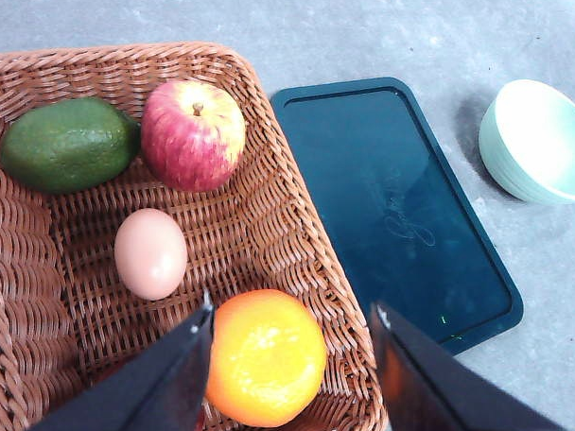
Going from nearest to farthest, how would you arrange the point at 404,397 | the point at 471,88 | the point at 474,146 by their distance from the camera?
the point at 404,397 → the point at 474,146 → the point at 471,88

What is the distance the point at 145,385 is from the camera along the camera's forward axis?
0.275ft

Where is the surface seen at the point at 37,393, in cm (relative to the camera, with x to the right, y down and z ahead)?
(-12.6, 9.0, 22.0)

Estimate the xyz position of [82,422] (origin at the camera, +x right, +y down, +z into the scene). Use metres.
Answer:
(-0.034, 0.034, 0.072)

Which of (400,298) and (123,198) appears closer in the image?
(123,198)

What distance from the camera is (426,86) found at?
47.7 cm

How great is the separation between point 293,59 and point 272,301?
27.4 centimetres

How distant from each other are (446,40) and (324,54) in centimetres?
17.8

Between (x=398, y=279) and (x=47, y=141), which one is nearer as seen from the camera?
(x=47, y=141)

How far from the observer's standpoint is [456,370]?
0.088m

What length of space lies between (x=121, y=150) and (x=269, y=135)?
0.101 metres

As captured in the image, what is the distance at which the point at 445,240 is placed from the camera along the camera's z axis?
0.395m

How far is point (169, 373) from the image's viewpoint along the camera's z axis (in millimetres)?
90

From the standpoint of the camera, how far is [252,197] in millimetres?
329

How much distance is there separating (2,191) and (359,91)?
0.321m

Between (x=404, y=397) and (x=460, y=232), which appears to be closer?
(x=404, y=397)

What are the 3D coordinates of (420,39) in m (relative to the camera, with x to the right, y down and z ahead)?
(0.158, -0.210, 0.508)

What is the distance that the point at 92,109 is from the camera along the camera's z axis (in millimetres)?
278

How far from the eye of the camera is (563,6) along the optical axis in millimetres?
644

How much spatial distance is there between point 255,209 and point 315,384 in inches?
5.29

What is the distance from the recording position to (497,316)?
377 millimetres

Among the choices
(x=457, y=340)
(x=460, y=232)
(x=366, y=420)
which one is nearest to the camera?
(x=366, y=420)

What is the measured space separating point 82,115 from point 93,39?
13.9 cm
